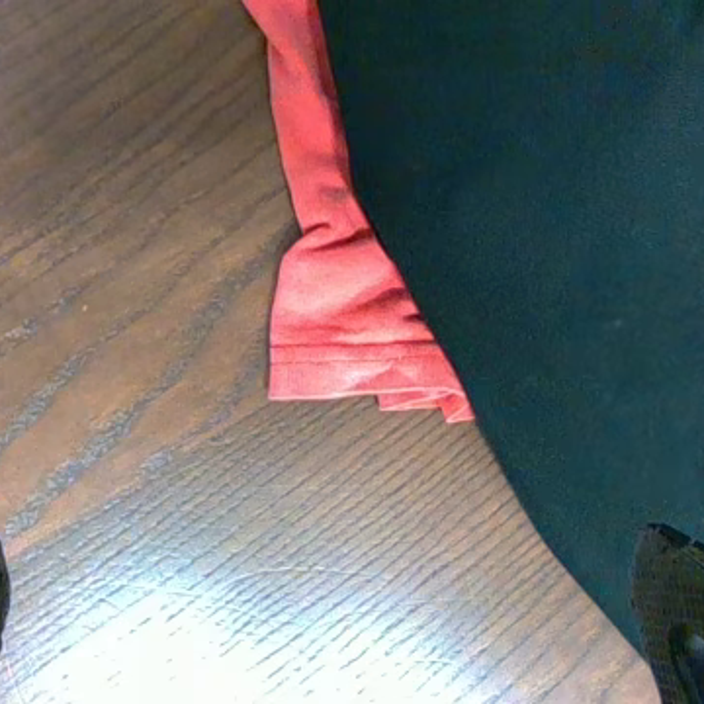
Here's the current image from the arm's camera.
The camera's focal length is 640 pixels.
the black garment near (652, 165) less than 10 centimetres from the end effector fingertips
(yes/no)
No

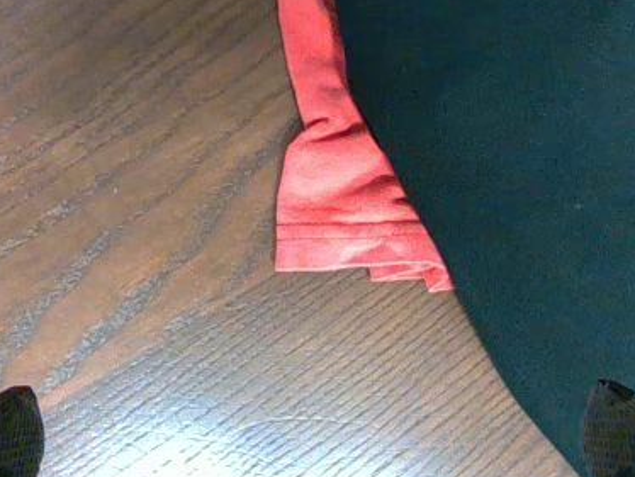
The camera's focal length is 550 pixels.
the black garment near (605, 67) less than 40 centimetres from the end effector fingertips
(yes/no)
Yes

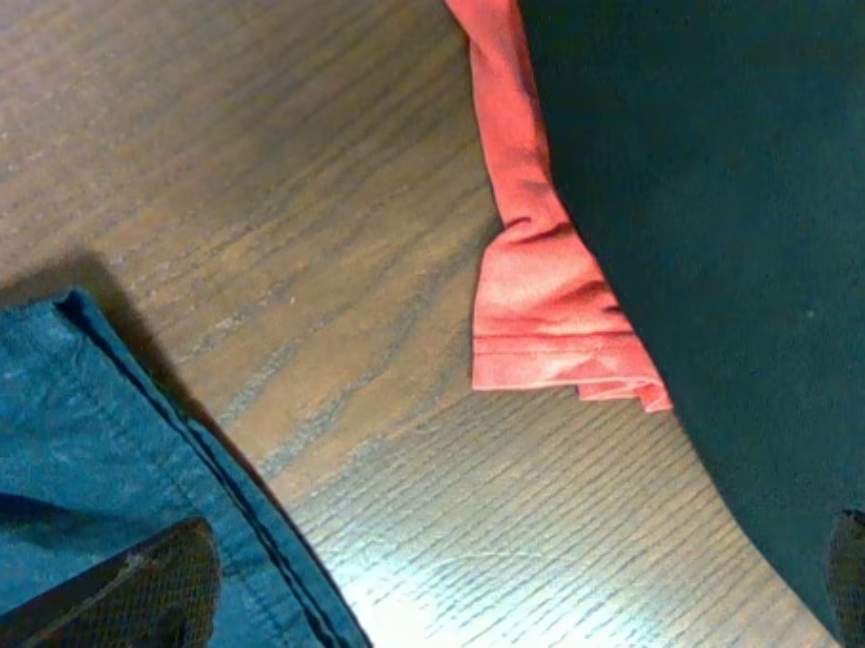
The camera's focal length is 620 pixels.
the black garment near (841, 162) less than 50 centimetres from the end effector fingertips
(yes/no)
Yes

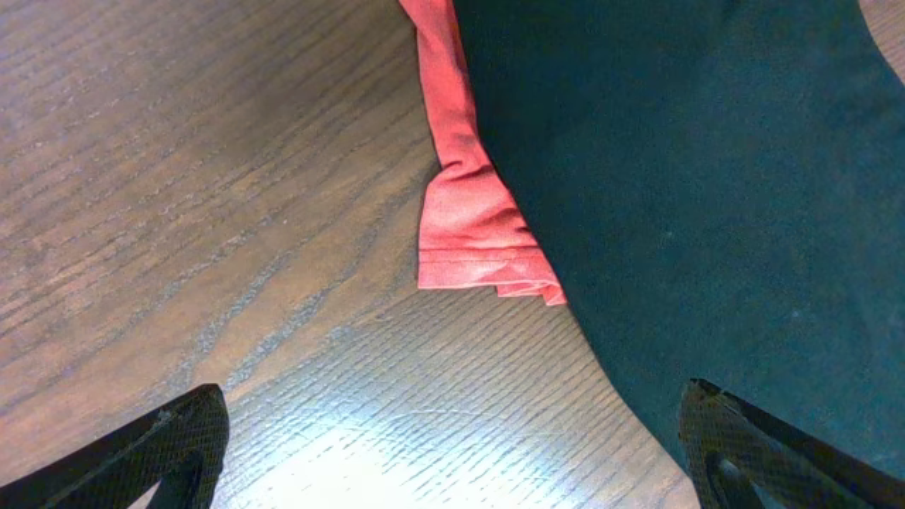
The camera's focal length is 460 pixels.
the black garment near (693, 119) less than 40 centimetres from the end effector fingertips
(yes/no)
Yes

